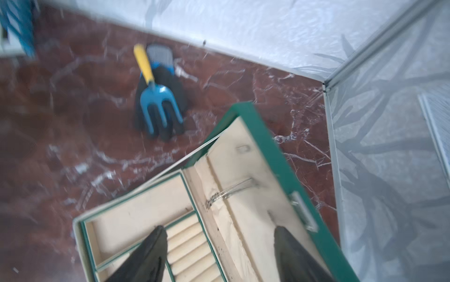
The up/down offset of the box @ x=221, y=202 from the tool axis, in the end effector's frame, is 9.8 cm down.
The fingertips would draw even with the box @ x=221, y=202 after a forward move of 11.7 cm.
